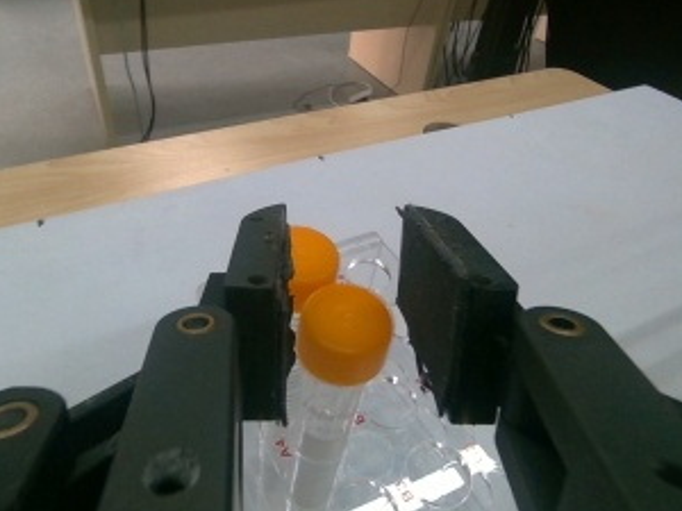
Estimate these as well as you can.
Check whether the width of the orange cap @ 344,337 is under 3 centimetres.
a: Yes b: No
a
